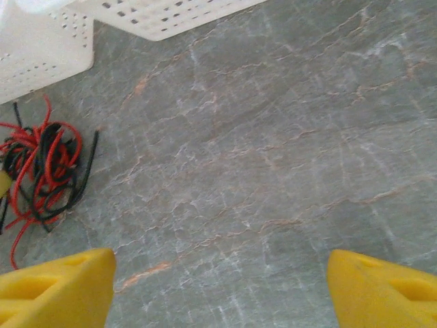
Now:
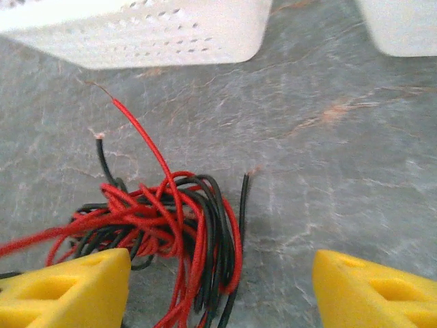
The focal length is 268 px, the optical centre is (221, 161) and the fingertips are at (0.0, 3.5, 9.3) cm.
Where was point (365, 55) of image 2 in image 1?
[150, 43]
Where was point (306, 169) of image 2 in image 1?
[132, 126]
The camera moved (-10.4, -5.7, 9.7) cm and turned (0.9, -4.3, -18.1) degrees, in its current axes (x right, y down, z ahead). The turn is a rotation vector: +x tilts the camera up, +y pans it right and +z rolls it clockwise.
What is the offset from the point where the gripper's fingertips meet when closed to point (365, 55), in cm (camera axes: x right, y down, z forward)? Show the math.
In image 1: (150, 43)
Lens distortion: small
Without the rotation = (150, 43) rotated by (-0.9, 4.3, 18.1) degrees = (210, 36)
Shift in x = 210 − 365 = -155 px
Pixels from centre = 210 − 221 = -11 px
Depth = (focal length × move right − pixels from centre × move ahead) / shift = (268 × (-10.4) − (-11) × 9.7) / (-155) = (-2787.2 − (-106.7)) / (-155) = -2680.5 / (-155) = 17.3 cm
Right of the camera = (x − centre x) × depth / focal length = (365 − 221) × 17.3 / 268 = 9.3 cm
Down from the camera = (y − centre y) × depth / focal length = (55 − 161) × 17.3 / 268 = -6.8 cm
From the fingertips = (right, down, depth) − fingertips = (9.3, -6.8, 17.3) − (0.0, 3.5, 9.3) = (9.3, -10.3, 8.0) cm
Between the fingers? no
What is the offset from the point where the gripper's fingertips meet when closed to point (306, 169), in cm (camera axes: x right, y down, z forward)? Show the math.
In image 1: (132, 126)
Lens distortion: small
Without the rotation = (132, 126) rotated by (-0.9, 4.3, 18.1) degrees = (168, 109)
Shift in x = 168 − 306 = -138 px
Pixels from centre = 168 − 221 = -53 px
Depth = (focal length × move right − pixels from centre × move ahead) / shift = (268 × (-10.4) − (-53) × 9.7) / (-138) = (-2787.2 − (-514.1)) / (-138) = -2273.1 / (-138) = 16.5 cm
Right of the camera = (x − centre x) × depth / focal length = (306 − 221) × 16.5 / 268 = 5.2 cm
Down from the camera = (y − centre y) × depth / focal length = (169 − 161) × 16.5 / 268 = 0.5 cm
From the fingertips = (right, down, depth) − fingertips = (5.2, 0.5, 16.5) − (0.0, 3.5, 9.3) = (5.2, -3.0, 7.2) cm
Between the fingers? no
